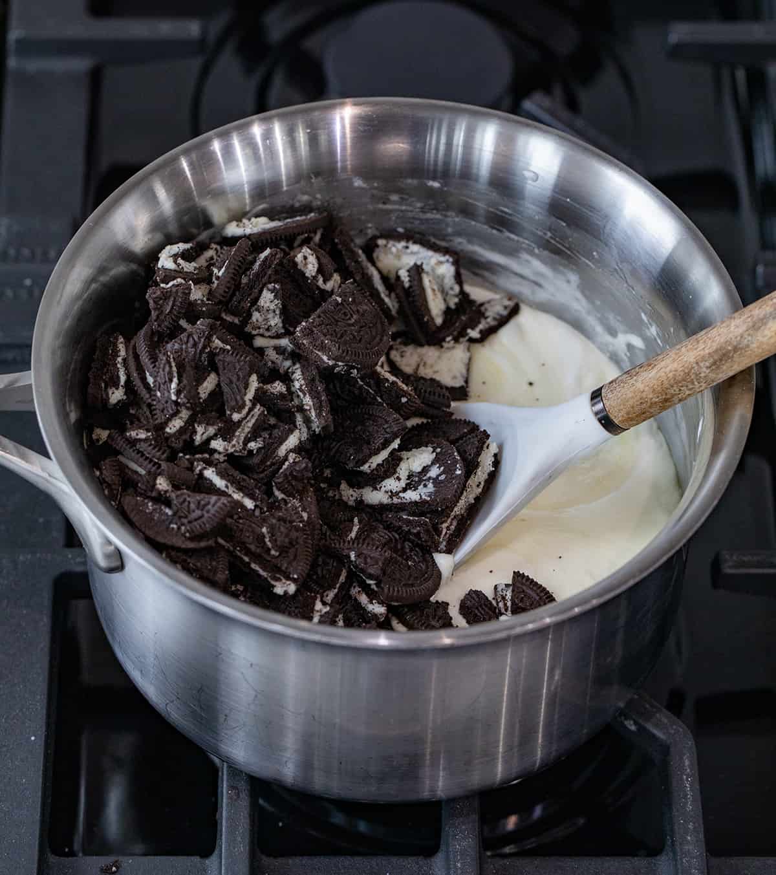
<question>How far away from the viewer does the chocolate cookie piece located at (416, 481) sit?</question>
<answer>Roughly 58.6 centimetres.</answer>
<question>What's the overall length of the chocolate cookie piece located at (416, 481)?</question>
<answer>Approximately 4.0 centimetres.</answer>
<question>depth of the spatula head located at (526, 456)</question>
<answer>That's 59.7 centimetres.</answer>
